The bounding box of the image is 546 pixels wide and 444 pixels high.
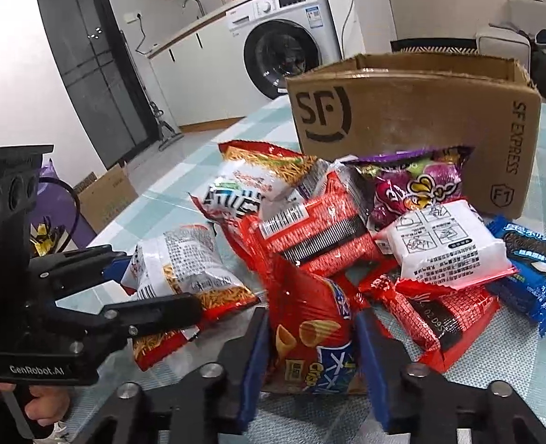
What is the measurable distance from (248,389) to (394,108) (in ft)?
0.63

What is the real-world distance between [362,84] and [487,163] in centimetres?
10.6

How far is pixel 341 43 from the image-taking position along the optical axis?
1.18 metres

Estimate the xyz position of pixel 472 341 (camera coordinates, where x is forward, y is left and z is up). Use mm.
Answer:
(106, -96, -58)

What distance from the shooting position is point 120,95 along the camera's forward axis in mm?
2204

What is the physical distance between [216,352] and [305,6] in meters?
1.48

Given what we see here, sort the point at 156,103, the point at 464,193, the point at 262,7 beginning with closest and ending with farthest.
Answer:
1. the point at 464,193
2. the point at 262,7
3. the point at 156,103

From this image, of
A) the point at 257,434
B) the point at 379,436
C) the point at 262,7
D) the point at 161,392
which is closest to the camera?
the point at 161,392

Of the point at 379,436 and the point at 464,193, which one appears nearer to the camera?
the point at 379,436

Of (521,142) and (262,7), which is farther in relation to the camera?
(262,7)

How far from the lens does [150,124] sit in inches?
98.87

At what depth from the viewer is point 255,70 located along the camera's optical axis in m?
1.52

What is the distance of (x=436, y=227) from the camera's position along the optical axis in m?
0.12

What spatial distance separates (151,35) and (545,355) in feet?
10.27

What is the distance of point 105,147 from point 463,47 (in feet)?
9.28

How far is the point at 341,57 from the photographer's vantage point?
125.0cm

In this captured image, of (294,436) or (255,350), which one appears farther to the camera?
(294,436)

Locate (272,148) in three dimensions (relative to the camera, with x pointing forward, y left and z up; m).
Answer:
(0.223, 0.001, 0.058)

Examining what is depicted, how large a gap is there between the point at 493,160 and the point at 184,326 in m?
0.22

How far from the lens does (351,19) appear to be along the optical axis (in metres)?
1.06

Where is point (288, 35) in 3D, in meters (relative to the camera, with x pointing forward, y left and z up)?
(1.260, -0.043, 0.969)

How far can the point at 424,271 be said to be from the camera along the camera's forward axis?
111 millimetres

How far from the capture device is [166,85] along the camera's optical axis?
237.3 centimetres
